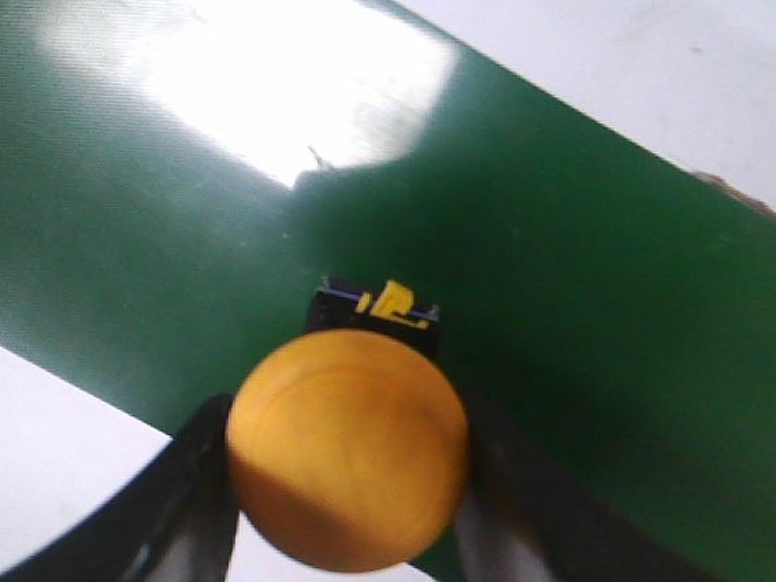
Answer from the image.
The yellow button is roughly 1.3 in across.
The yellow button is at a depth of 3.6 in.
